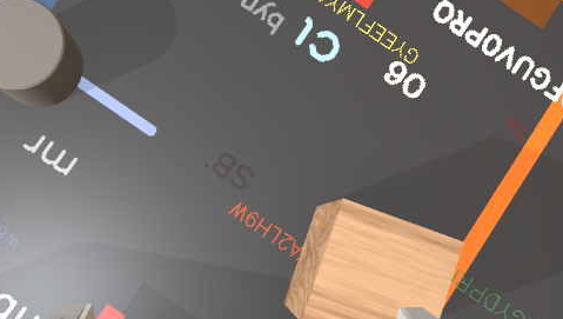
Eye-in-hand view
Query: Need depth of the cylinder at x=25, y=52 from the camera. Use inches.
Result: 7.7 inches
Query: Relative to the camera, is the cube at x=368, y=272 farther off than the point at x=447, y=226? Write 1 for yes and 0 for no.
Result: 0
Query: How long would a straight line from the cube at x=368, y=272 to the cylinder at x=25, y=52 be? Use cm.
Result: 16.8 centimetres
